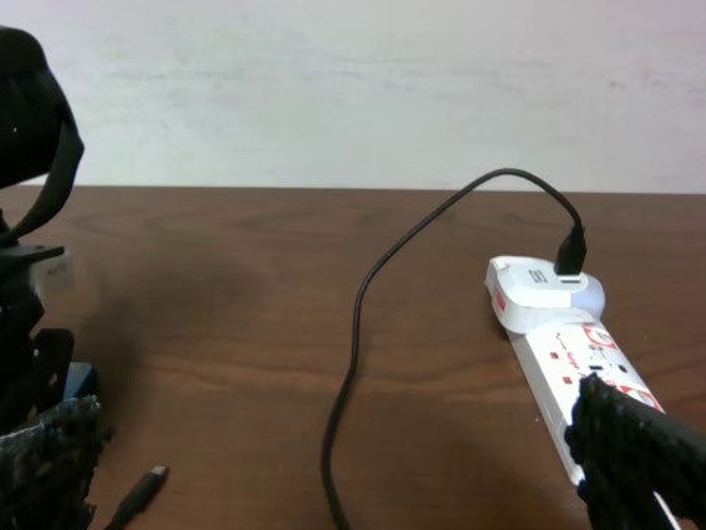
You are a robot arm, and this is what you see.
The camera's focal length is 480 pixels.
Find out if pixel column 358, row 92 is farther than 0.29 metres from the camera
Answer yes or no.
yes
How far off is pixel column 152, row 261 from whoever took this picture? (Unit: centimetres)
approximately 45.3 centimetres
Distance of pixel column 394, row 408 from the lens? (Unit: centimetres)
approximately 30.9 centimetres
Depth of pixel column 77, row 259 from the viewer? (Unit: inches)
approximately 17.8 inches
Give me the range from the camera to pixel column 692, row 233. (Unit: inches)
approximately 20.6 inches
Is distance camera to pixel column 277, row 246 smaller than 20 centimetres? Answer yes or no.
no
